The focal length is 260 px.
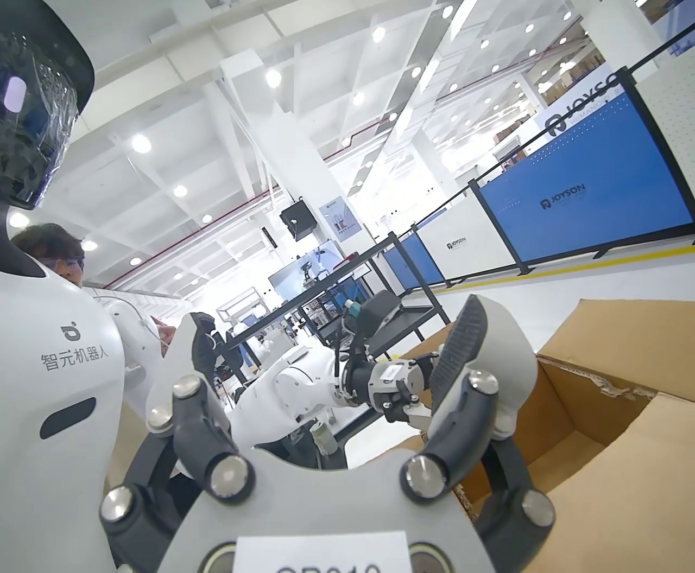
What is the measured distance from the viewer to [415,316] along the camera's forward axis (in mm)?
1088

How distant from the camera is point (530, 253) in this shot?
2.663 metres

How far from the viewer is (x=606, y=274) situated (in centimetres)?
178.0

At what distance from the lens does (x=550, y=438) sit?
41.5 centimetres

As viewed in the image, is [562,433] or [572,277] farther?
[572,277]

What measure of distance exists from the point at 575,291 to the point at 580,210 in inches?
28.27

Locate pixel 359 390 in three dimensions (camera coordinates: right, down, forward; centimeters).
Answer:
(2.8, 13.3, 34.6)

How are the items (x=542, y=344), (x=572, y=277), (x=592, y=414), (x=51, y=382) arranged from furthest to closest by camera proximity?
(x=572, y=277)
(x=542, y=344)
(x=592, y=414)
(x=51, y=382)

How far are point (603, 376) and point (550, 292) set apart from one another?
226.8 cm

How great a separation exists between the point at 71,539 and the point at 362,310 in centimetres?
39.4

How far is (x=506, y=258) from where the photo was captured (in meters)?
2.906

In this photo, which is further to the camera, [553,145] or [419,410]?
[553,145]

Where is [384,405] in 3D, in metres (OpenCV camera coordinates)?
(0.055, 0.136, 0.311)

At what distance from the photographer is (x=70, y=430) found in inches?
9.83

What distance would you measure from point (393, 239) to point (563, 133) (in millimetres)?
1939

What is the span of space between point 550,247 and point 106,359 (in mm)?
3212

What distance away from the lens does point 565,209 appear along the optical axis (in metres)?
2.112

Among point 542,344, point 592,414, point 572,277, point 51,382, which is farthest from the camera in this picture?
point 572,277

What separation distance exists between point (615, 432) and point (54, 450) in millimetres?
649

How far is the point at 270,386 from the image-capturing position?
1.401 ft

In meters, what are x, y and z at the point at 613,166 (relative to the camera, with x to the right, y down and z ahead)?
(1.950, -0.891, 1.641)

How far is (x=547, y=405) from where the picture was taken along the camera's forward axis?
411mm

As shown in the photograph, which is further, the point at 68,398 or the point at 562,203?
the point at 562,203
